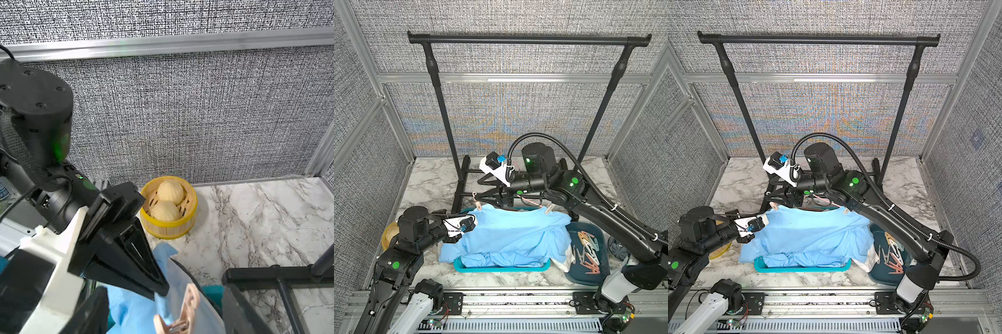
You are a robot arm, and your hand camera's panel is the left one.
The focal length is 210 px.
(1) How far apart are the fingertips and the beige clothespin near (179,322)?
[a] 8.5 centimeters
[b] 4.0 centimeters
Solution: a
